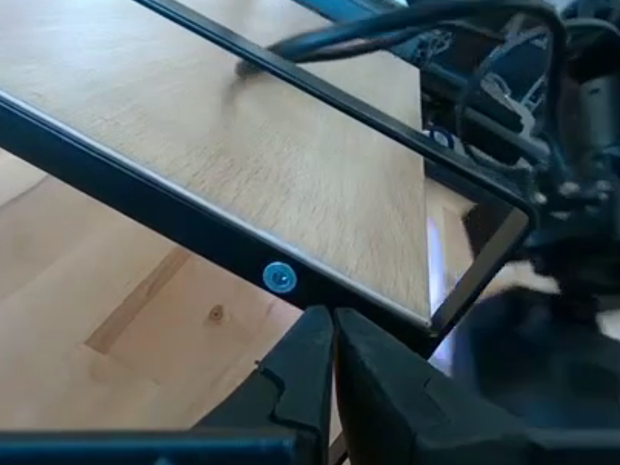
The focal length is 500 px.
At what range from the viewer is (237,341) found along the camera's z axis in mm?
283

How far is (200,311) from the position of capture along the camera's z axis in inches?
11.36

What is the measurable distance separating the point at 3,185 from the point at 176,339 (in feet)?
0.526

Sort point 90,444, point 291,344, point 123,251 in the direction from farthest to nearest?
point 123,251, point 291,344, point 90,444

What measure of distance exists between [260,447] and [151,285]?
0.907ft

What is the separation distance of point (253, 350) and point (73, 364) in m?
0.097

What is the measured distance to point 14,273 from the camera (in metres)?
0.261

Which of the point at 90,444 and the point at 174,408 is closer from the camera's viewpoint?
the point at 90,444

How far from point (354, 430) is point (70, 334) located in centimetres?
20.8

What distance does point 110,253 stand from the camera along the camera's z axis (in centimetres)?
30.4

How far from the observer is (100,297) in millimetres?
273

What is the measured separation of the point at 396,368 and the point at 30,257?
10.40 inches

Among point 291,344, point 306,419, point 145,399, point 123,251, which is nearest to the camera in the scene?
point 306,419

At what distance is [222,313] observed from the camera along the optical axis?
29.5cm

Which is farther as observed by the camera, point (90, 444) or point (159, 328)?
point (159, 328)

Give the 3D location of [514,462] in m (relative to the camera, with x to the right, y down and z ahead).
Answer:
(0.015, 0.017, 0.037)

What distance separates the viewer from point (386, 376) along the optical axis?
0.072 meters

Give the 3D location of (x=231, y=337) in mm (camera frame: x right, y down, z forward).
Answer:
(-45, 60, 282)

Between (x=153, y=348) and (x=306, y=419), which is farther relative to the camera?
(x=153, y=348)

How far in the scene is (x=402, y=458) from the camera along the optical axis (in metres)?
0.061

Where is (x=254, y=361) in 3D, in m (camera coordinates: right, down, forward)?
(-0.032, 0.073, 0.280)

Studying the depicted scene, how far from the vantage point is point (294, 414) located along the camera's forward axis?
0.198 ft
